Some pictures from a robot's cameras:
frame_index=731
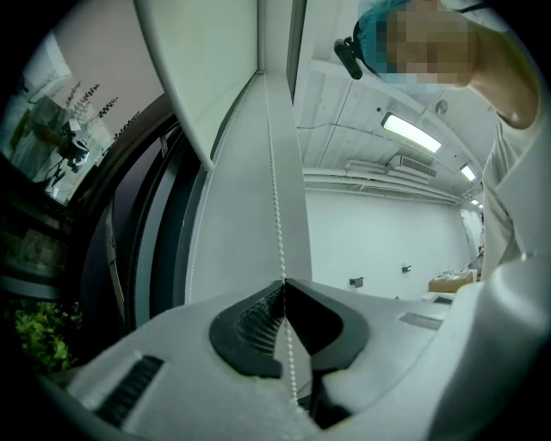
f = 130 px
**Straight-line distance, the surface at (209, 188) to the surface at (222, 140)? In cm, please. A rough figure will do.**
roughly 17 centimeters

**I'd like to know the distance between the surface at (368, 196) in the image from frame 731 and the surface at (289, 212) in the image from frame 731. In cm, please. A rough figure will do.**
roughly 239 centimeters

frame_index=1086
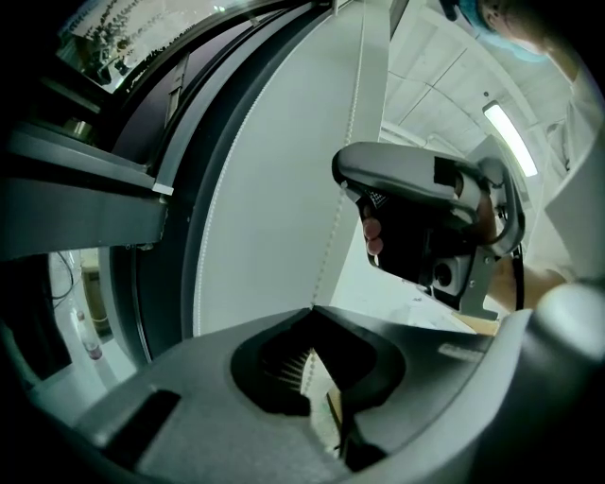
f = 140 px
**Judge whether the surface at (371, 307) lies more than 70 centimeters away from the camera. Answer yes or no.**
yes

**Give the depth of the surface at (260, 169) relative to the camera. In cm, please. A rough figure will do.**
roughly 20 centimeters

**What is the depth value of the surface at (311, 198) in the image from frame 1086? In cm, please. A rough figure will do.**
roughly 20 centimeters

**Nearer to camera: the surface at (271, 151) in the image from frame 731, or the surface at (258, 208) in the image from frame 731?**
the surface at (258, 208) in the image from frame 731

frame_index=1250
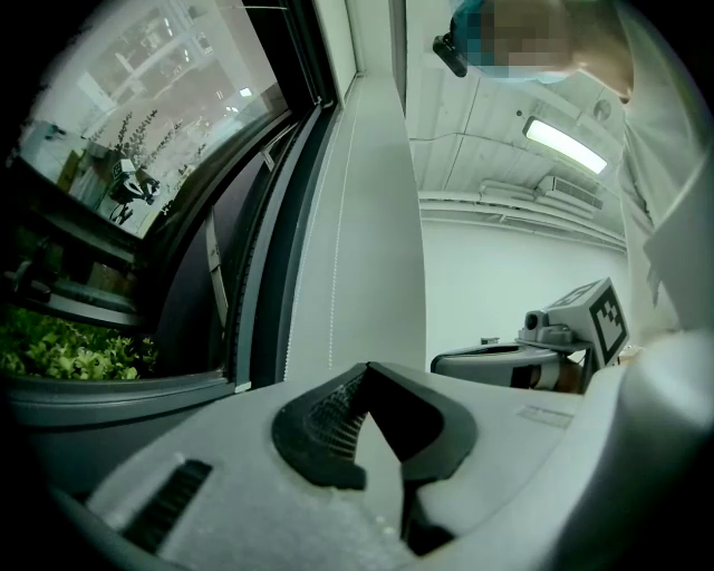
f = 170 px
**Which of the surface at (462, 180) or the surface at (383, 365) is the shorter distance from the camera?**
the surface at (383, 365)

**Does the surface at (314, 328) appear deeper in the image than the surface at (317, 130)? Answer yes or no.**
no

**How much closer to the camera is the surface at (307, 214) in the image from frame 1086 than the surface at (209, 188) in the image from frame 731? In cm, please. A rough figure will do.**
6 centimeters

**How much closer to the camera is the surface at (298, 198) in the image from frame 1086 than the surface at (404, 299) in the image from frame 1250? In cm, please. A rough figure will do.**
6 centimeters

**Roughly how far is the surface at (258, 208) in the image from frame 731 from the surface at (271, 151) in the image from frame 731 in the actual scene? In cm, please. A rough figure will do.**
roughly 16 centimeters

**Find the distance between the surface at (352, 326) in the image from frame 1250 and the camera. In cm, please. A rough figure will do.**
roughly 27 centimeters

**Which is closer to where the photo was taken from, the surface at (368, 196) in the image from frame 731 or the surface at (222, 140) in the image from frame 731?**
the surface at (222, 140) in the image from frame 731

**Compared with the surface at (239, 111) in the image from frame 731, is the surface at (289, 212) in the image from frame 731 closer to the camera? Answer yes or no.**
yes

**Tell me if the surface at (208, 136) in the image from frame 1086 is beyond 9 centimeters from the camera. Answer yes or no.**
yes

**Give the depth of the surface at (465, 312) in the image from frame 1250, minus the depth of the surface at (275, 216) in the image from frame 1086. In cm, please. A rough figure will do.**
138 centimeters

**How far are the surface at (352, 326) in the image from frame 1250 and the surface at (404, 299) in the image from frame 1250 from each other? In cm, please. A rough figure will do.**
roughly 9 centimeters

